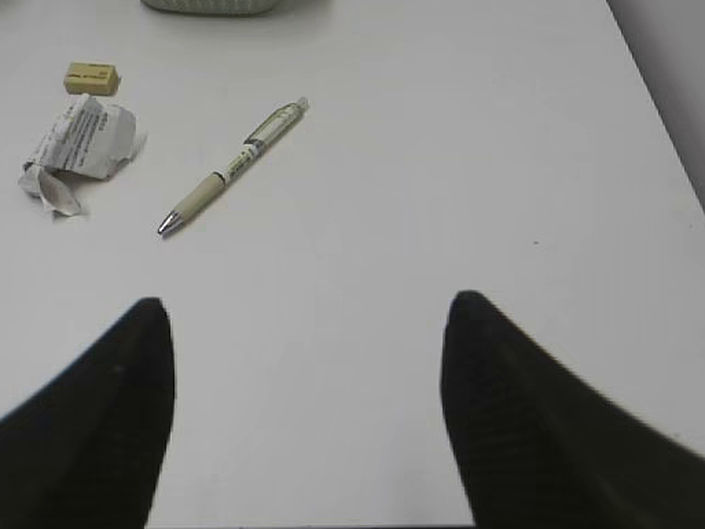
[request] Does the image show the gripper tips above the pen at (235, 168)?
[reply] no
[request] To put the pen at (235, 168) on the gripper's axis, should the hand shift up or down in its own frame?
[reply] down
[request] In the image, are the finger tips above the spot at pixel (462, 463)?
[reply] yes
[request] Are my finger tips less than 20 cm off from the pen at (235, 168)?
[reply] no
